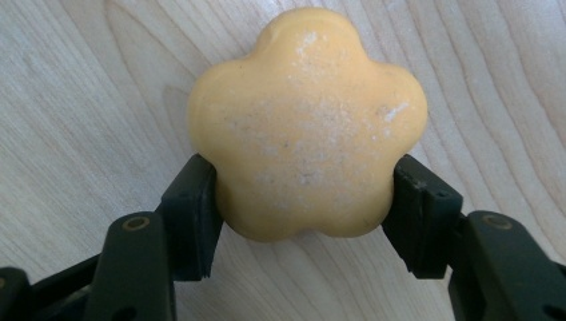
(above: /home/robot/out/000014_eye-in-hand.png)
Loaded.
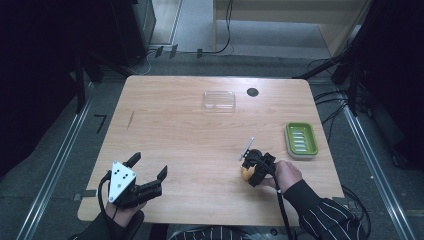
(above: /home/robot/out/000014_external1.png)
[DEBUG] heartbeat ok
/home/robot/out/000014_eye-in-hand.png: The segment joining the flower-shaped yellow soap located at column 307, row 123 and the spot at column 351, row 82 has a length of 1.4 centimetres.
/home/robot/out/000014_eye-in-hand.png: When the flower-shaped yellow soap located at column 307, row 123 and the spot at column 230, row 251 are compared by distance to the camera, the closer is the flower-shaped yellow soap located at column 307, row 123.
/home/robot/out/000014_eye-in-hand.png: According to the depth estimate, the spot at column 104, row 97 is 9.7 centimetres from the camera.
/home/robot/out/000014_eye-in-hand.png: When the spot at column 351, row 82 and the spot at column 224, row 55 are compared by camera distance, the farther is the spot at column 224, row 55.
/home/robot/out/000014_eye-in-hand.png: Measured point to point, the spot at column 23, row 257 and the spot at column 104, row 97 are 6.8 centimetres apart.
